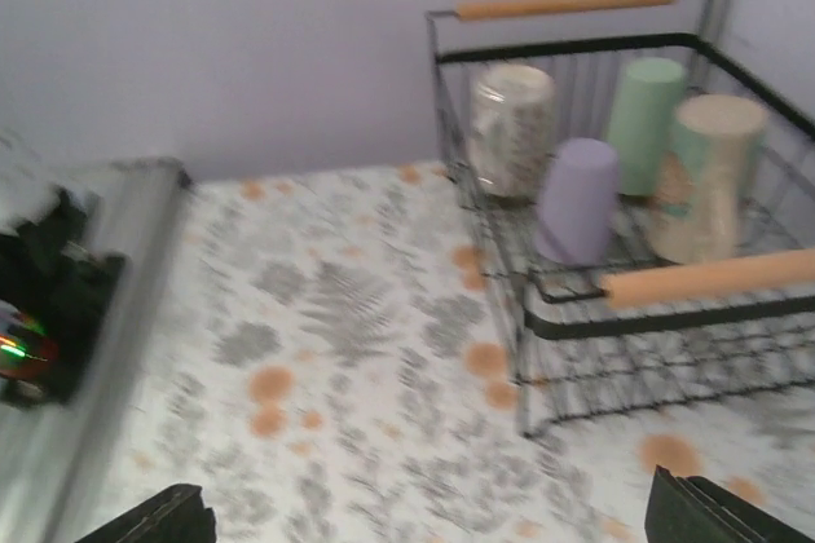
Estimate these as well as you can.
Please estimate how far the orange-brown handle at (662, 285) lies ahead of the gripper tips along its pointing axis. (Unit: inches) Roughly 7.8 inches ahead of the tips.
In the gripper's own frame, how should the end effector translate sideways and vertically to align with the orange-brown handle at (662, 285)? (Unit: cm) Shift 11.4 centimeters to the right and 3.8 centimeters down.
